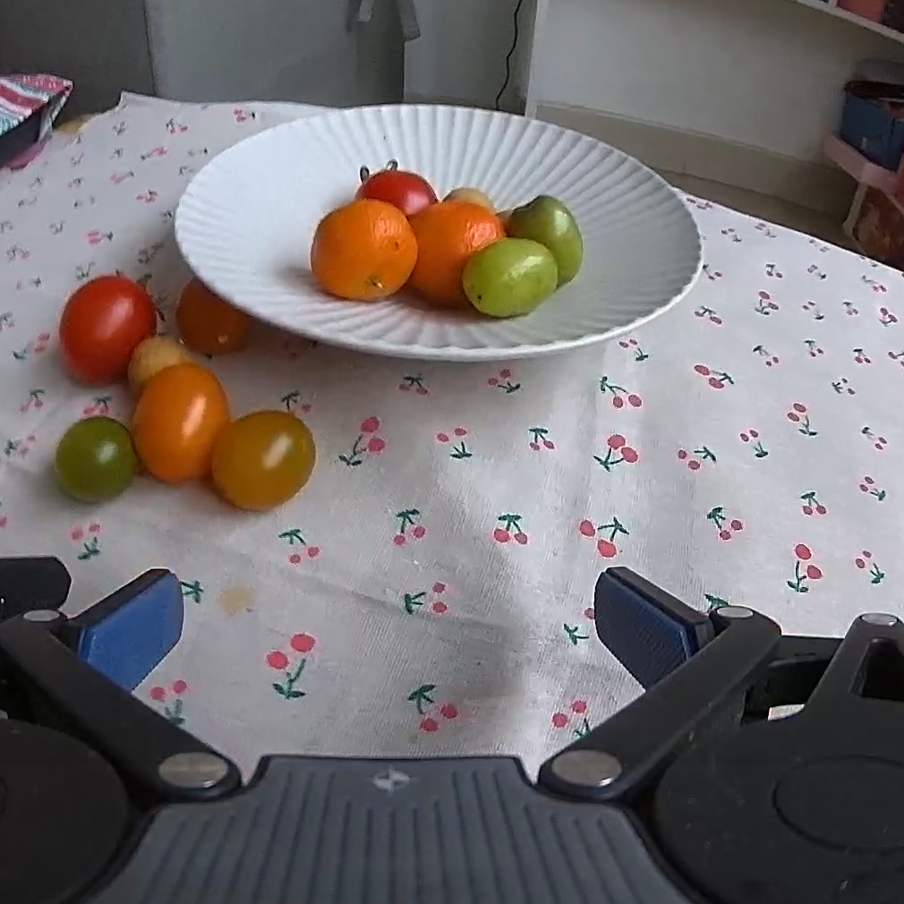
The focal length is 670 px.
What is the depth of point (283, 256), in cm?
25.6
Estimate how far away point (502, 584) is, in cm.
18.2
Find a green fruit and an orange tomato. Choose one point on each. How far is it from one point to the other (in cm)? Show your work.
Green fruit: pixel (510, 278), depth ≈ 22.1 cm
Orange tomato: pixel (182, 412), depth ≈ 19.5 cm
Difference across the image ≈ 11.3 cm
Depth difference = 22.1 − 19.5 = 2.6 cm
Total distance = √(difference across the image² + depth difference²) = √(11.3² + 2.6²) = 11.6 cm
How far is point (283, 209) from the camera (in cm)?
28.3
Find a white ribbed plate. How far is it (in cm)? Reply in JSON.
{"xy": [247, 217], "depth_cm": 26.7}
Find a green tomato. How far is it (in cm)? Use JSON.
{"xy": [98, 464], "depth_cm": 19.0}
